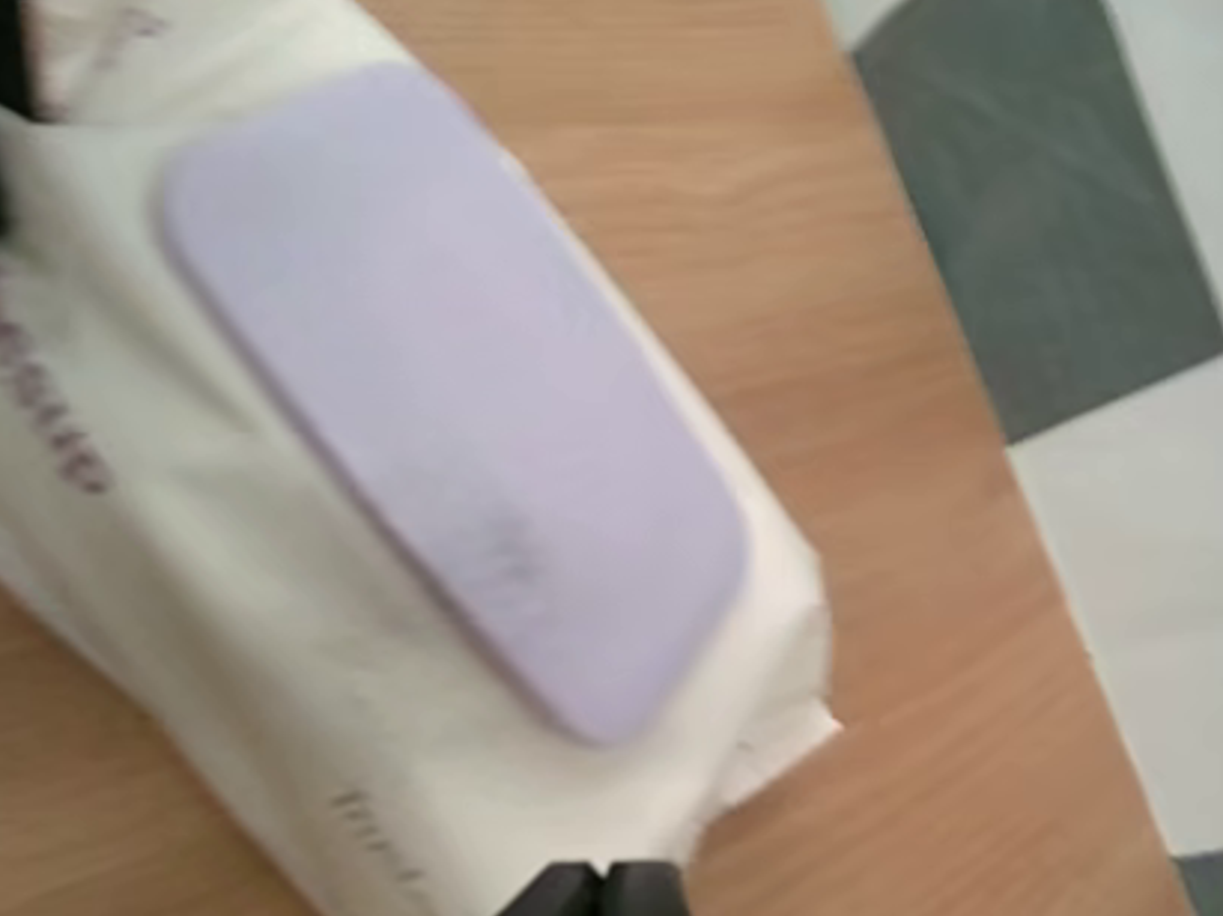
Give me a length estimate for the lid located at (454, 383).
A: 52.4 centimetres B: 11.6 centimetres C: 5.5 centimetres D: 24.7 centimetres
B

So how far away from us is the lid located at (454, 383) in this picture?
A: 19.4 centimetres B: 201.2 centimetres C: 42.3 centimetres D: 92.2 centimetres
A

